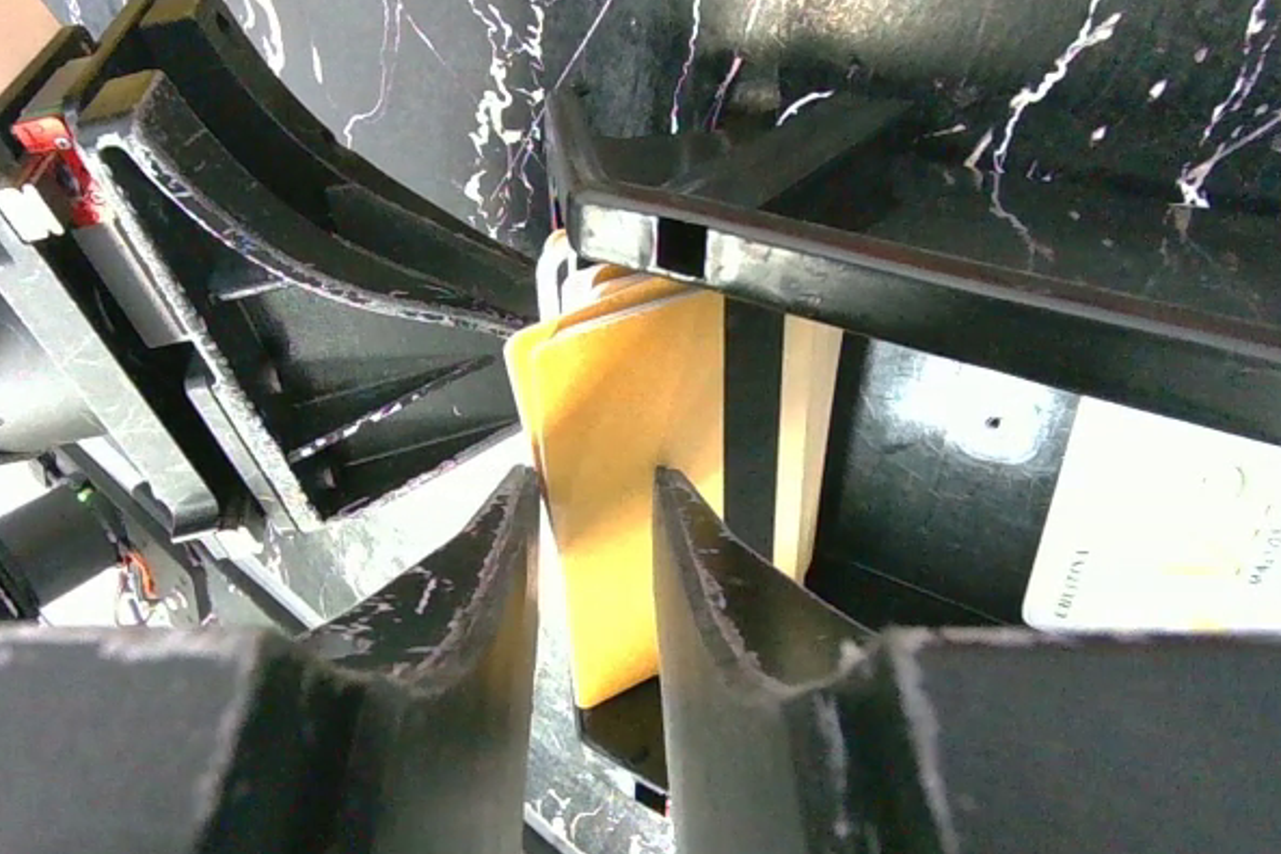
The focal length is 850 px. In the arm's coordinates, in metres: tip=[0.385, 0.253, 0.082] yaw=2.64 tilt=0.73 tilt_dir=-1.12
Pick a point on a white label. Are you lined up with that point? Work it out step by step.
White label: at (1169, 519)
Spot straight below the gripper: (599, 486)
Gap right in the picture ≈ 0.085 m
Gap up in the picture ≈ -0.013 m
Picture right, in the arm's axes = (cos(yaw), sin(yaw)) = (cos(2.64), sin(2.64)) = (-0.877, 0.481)
Picture up, in the arm's axes = (-sin(yaw), cos(yaw)) = (-0.481, -0.877)
Move = gap right × picture right + gap up × picture up = 0.085 × (-0.877, 0.481) + (-0.013) × (-0.481, -0.877) = (-0.068, 0.052) m
New position = tip + move = (0.385, 0.253) + (-0.068, 0.052) = (0.317, 0.305) m
Distance to move = √((-0.068)² + 0.052²) = 0.086 m
Lined up (within 0.02 m)? 0.086 ≥ 0.02, so no
